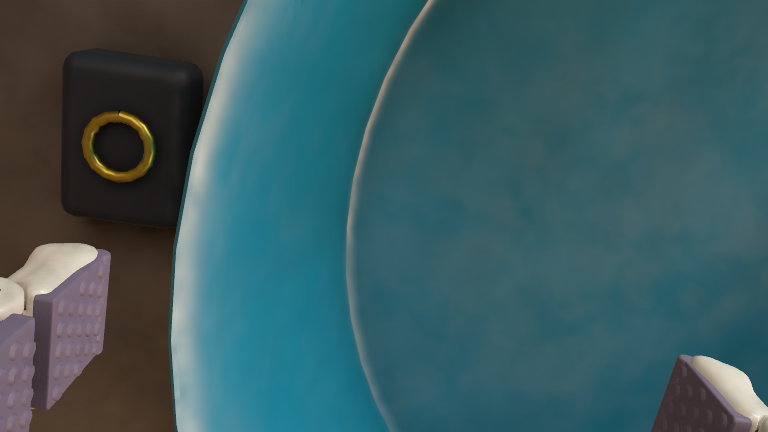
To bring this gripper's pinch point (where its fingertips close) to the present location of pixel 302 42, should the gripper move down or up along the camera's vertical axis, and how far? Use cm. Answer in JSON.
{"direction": "up", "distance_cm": 10.1}

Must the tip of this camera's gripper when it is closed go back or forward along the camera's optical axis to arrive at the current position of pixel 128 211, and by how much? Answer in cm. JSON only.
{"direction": "forward", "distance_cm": 27.7}

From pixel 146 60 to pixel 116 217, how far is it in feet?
0.312

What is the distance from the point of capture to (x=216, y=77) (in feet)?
0.867

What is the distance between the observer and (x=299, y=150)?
36.4cm

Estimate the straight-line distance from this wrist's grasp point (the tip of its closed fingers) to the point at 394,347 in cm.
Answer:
34.7

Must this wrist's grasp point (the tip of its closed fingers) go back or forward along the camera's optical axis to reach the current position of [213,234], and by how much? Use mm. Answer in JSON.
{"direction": "forward", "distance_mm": 144}

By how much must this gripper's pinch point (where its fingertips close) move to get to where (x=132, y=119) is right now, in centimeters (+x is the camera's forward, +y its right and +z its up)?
(25.6, -14.4, 8.3)

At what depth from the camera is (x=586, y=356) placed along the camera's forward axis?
0.490 meters

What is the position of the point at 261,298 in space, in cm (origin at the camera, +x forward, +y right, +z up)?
(36.0, -6.2, -4.2)

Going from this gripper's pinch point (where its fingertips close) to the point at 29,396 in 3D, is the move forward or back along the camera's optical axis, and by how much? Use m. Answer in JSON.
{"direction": "back", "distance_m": 0.034}

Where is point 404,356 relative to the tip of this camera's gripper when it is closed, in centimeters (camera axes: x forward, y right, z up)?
(34.3, 1.3, -6.9)

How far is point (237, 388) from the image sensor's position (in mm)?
340

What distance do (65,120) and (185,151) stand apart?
0.069 m

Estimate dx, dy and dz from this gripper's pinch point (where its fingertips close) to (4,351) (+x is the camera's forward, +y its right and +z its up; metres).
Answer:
(-0.044, -0.057, 0.008)

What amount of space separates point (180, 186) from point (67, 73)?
0.088 m

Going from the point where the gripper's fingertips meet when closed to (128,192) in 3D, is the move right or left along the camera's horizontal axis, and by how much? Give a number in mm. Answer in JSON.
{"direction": "left", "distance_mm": 153}

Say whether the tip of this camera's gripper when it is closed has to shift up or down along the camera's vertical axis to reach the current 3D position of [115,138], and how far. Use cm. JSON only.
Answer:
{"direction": "up", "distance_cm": 7.3}

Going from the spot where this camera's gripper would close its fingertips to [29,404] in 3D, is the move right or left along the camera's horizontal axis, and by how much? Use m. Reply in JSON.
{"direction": "left", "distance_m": 0.059}

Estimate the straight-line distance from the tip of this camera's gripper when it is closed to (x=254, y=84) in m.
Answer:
0.158
